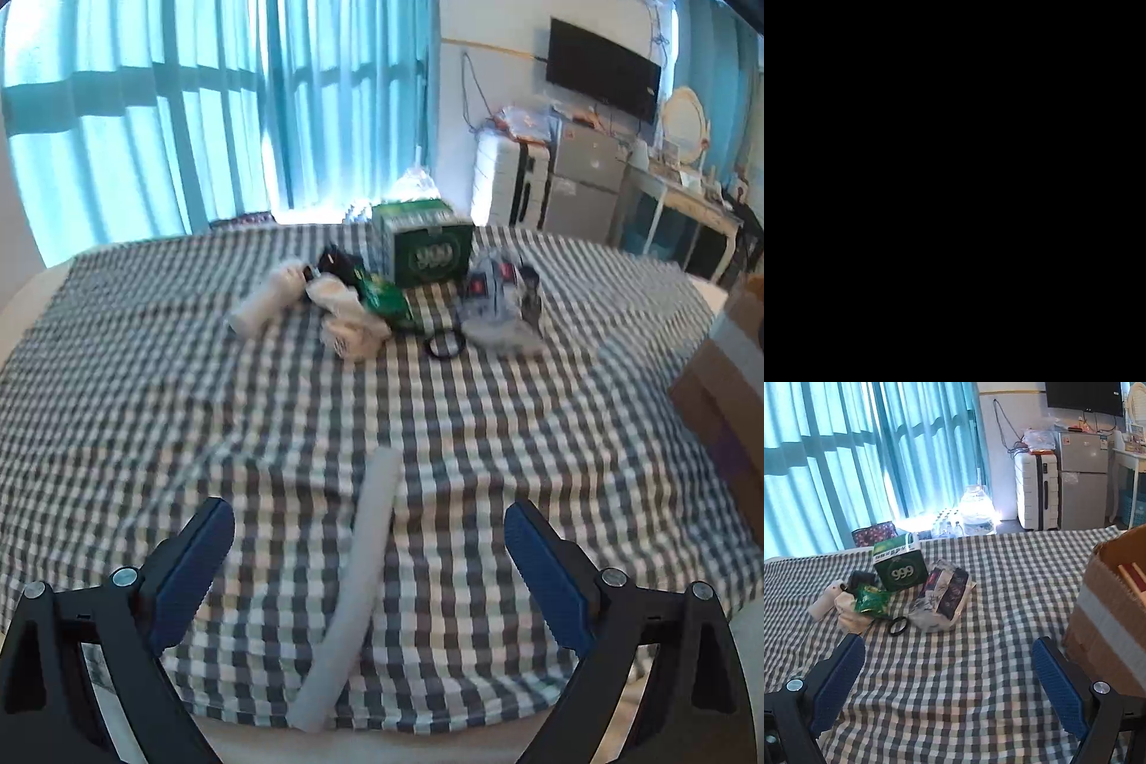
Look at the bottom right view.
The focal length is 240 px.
**Is the cardboard box located at (x=1141, y=653) nearer than 63 millimeters to the camera or not? True or false?**
false

**How far is the red-and-white carton located at (x=1139, y=586) from where the picture was taken?**
207 millimeters

**Taking the spot at (x=887, y=700) as the closer one, how much farther is the spot at (x=925, y=514)?**
1928 millimeters

**How long would a straight line from the red-and-white carton located at (x=1139, y=586) to the cardboard box located at (x=1141, y=653) be?**
99 millimeters

**Distance of the spot at (x=874, y=747) from the lens?**
211 millimeters

